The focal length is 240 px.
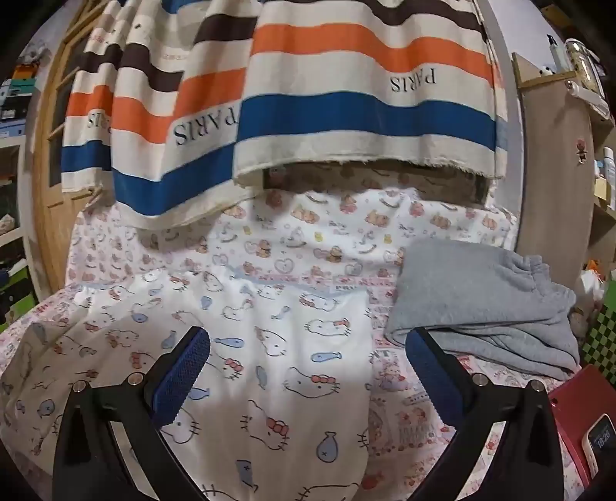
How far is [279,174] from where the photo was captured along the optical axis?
1.400ft

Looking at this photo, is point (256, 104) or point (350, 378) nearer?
point (350, 378)

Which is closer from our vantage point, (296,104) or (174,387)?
(174,387)

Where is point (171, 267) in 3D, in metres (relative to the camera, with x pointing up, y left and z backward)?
(-0.016, 0.298, -0.456)

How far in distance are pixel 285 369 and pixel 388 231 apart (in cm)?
31.4

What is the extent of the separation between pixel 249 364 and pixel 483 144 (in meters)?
0.48

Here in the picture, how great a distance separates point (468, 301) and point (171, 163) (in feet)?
1.49

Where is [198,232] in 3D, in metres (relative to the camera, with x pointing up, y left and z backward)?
(0.055, 0.220, -0.436)

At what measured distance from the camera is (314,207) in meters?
0.41

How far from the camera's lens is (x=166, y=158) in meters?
0.31

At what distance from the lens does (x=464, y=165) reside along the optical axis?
311 mm

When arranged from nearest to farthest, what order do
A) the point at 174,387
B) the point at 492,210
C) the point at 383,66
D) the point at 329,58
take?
1. the point at 174,387
2. the point at 329,58
3. the point at 383,66
4. the point at 492,210

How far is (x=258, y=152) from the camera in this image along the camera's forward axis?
0.29m

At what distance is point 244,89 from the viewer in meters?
0.27

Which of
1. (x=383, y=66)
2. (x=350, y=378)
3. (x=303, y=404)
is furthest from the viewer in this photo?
(x=383, y=66)

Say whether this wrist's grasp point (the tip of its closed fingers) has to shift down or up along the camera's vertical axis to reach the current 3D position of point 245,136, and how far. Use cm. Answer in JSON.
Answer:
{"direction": "up", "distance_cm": 20.5}

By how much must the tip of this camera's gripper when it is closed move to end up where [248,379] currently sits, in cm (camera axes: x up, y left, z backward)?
(-7.2, 5.5, -6.1)

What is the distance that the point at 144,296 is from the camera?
0.31 m

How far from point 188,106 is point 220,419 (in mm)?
407

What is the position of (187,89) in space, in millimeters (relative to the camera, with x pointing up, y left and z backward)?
(269, 191, -267)

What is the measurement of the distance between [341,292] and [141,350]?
296mm

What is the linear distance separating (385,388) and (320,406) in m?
0.06

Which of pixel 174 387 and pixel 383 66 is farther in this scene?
pixel 383 66

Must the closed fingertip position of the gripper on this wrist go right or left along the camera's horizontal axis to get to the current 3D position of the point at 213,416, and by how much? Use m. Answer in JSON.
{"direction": "left", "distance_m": 0.075}

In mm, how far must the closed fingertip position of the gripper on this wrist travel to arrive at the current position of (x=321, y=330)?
156

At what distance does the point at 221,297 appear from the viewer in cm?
33.6

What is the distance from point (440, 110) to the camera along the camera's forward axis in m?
0.29
